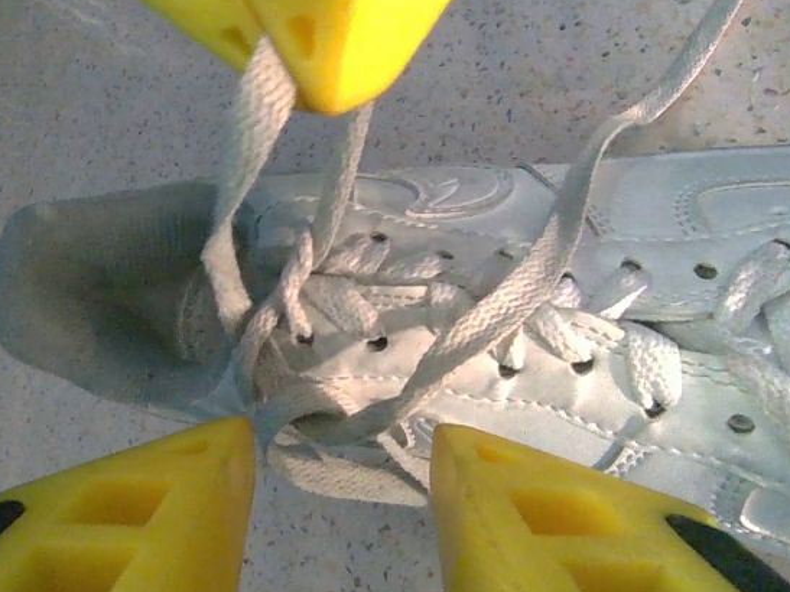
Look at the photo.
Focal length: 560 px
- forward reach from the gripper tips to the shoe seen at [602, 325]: 0.6 in.
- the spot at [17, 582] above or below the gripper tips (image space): Below.
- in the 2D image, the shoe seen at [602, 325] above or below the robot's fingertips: Above.
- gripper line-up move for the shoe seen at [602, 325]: Right: 1.8 in, up: 0.6 in.
